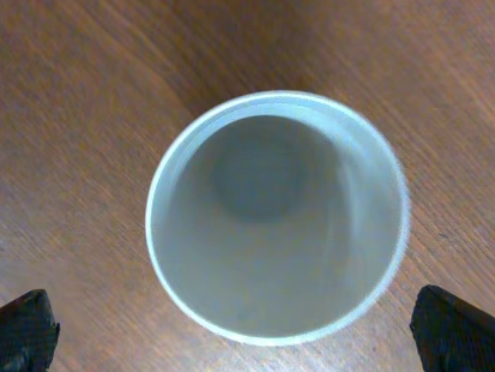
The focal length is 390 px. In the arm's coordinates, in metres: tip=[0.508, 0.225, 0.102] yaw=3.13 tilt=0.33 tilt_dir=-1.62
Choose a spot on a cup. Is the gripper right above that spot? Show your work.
Cup: pixel (278, 202)
Going straight down, the gripper lands at: (234, 212)
Gap right in the picture: about 0.023 m
Gap up in the picture: about 0.005 m
Picture right, in the arm's axes = (cos(yaw), sin(yaw)) = (cos(3.13), sin(3.13)) = (-1.000, 0.012)
Picture up, in the arm's axes = (-sin(yaw), cos(yaw)) = (-0.012, -1.000)
Move = gap right * picture right + gap up * picture up = 0.023 * (-1.000, 0.012) + 0.005 * (-0.012, -1.000) = (-0.023, -0.005) m
Goal = tip + move = (0.508, 0.225) + (-0.023, -0.005) = (0.485, 0.220) m
Distance to move = sqrt((-0.023)^2 + (-0.005)^2) = 0.024 m
Lined up (within 0.02 m)? 0.024 >= 0.02, so no
